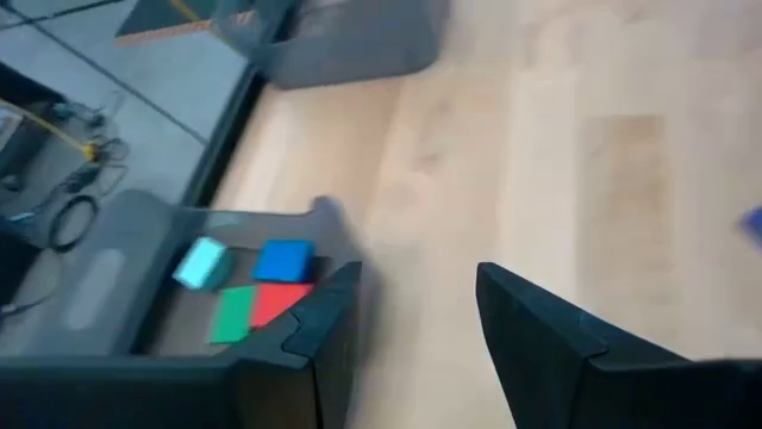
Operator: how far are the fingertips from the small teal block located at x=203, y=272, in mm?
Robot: Around 231 mm to the small teal block located at x=203, y=272.
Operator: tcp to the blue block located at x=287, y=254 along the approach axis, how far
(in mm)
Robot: 139 mm.
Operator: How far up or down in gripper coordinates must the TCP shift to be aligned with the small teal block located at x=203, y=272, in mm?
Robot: In the gripper's own frame, the vertical correction needed to align with the small teal block located at x=203, y=272 is 80 mm down.
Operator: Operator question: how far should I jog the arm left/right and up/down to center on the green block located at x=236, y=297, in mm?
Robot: Shift it 111 mm to the left and 84 mm down.
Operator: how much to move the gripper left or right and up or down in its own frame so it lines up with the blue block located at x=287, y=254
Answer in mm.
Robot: To line the gripper up with the blue block located at x=287, y=254 in its own frame, it should move 75 mm to the left and 56 mm down.
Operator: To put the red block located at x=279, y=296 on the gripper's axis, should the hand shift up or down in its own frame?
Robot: In the gripper's own frame, pointing straight at the red block located at x=279, y=296 requires the gripper to move down.
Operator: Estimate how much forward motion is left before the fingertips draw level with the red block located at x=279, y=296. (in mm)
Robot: Approximately 117 mm.
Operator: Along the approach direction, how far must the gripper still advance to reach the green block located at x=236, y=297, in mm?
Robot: About 132 mm.
